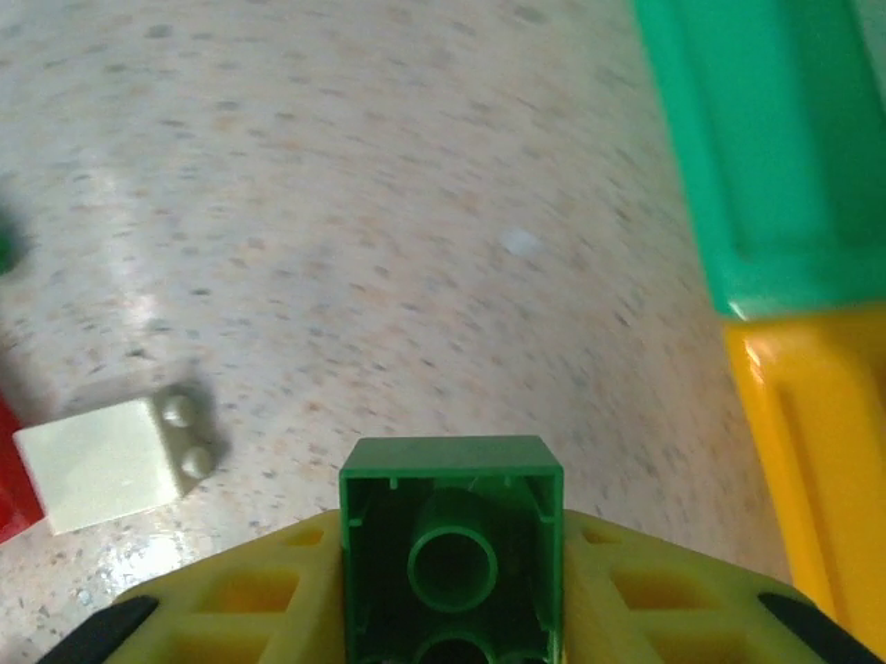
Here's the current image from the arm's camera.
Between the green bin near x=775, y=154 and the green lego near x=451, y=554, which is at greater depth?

The green bin is more distant.

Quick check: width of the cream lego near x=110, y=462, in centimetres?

Looks like 3.1 centimeters.

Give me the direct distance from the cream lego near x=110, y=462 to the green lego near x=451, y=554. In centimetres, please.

Roughly 11.5 centimeters.

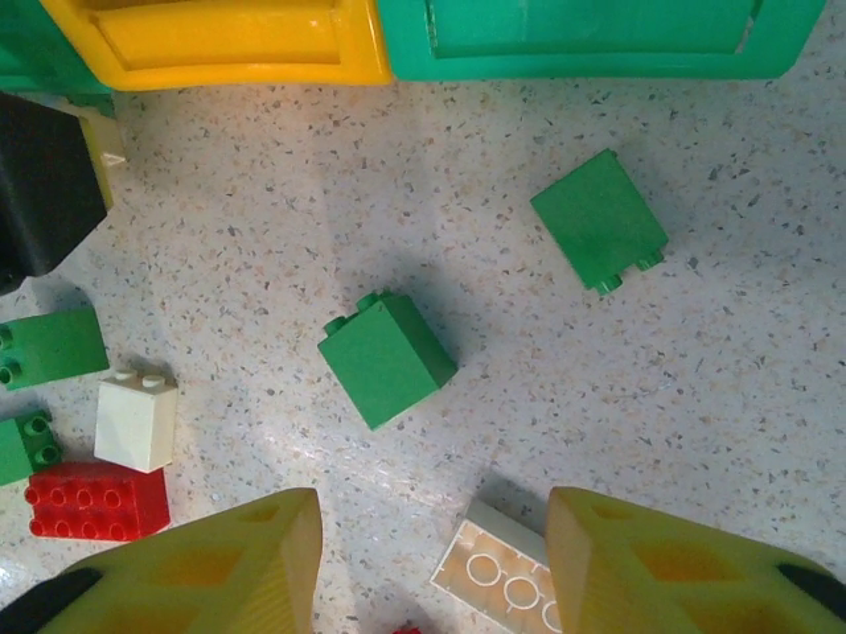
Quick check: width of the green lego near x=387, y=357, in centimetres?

Looks like 4.3 centimeters.

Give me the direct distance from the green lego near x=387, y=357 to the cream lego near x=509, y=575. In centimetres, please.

Roughly 9.5 centimeters.

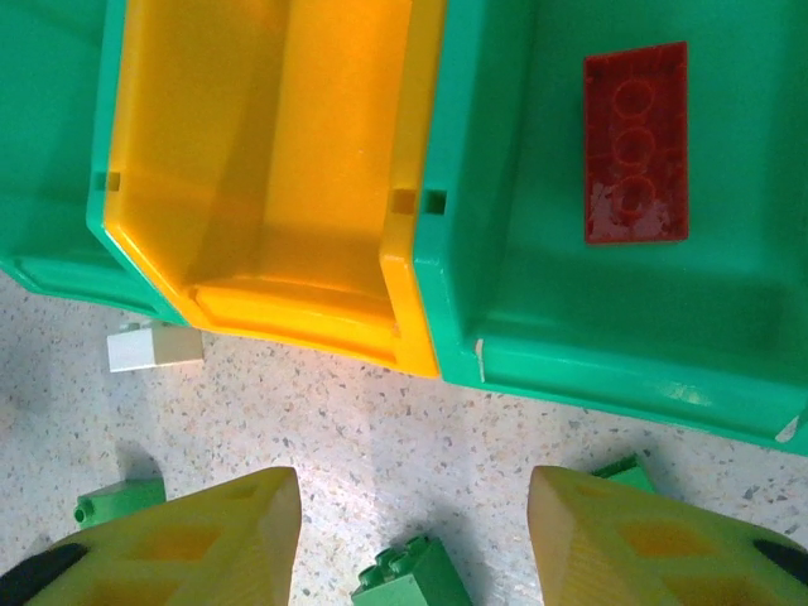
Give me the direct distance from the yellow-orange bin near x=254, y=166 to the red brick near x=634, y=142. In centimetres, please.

Roughly 16.2 centimeters.

